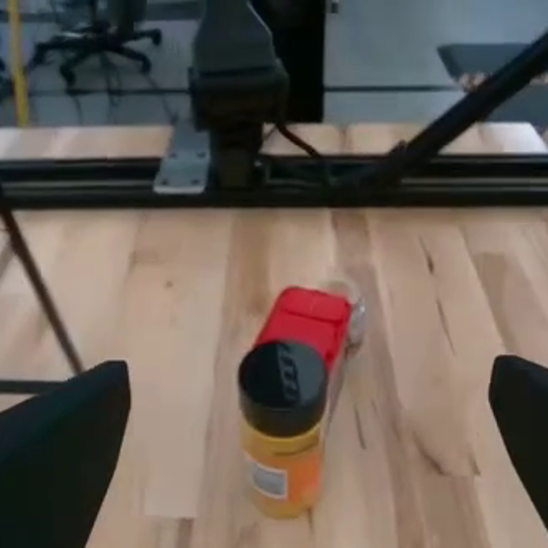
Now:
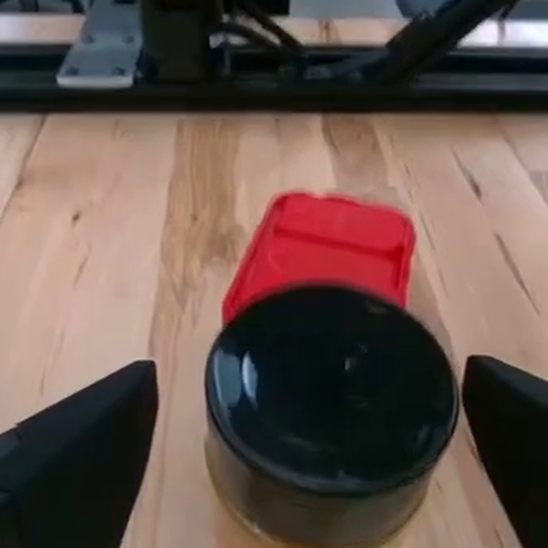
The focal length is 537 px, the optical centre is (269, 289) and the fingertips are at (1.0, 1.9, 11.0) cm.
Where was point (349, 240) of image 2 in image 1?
[316, 315]
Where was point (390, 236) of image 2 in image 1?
[337, 313]
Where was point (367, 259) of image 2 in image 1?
[323, 325]
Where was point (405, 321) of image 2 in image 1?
[320, 358]
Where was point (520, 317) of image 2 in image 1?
[442, 357]
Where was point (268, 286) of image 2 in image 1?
[273, 338]
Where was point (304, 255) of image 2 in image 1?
[292, 322]
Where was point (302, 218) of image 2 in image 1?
[295, 301]
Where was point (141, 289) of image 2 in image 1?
[209, 331]
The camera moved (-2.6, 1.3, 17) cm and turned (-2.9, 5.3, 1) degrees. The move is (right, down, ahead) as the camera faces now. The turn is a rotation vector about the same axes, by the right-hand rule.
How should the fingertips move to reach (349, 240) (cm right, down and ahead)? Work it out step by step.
Match in image 1: (316, 315)
Lens distortion: small
With the camera's turn undone = (316, 315) rotated by (2.9, -5.3, -1) degrees = (266, 287)
Disparity in x = 266 - 349 = -83 px
Pixels from centre = 266 - 269 = -3 px
Depth = (focal length * move right - pixels from centre * move ahead) / disparity = (537 * (-2.6) - (-3) * 17) / (-83) = (-1396.2 - (-51)) / (-83) = -1345.2 / (-83) = 16.2 cm
Right of the camera = (x - centre x) * depth / focal length = (349 - 269) * 16.2 / 537 = 2.4 cm
Down from the camera = (y - centre y) * depth / focal length = (240 - 289) * 16.2 / 537 = -1.5 cm
From the fingertips = (right, down, depth) - fingertips = (2.4, -1.5, 16.2) - (1.0, 1.9, 11.0) = (1.4, -3.4, 5.2) cm
Is that point where the fingertips would close? no
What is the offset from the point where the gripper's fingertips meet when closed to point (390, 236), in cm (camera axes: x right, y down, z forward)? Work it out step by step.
Match in image 1: (337, 313)
Lens distortion: small
With the camera's turn undone = (337, 313) rotated by (2.9, -5.3, -1) degrees = (287, 285)
Disparity in x = 287 - 390 = -103 px
Pixels from centre = 287 - 269 = 18 px
Depth = (focal length * move right - pixels from centre * move ahead) / disparity = (537 * (-2.6) - 18 * 17) / (-103) = (-1396.2 - 306) / (-103) = -1702.2 / (-103) = 16.5 cm
Right of the camera = (x - centre x) * depth / focal length = (390 - 269) * 16.5 / 537 = 3.7 cm
Down from the camera = (y - centre y) * depth / focal length = (236 - 289) * 16.5 / 537 = -1.6 cm
From the fingertips = (right, down, depth) - fingertips = (3.7, -1.6, 16.5) - (1.0, 1.9, 11.0) = (2.7, -3.5, 5.5) cm
Is that point where the fingertips would close? no
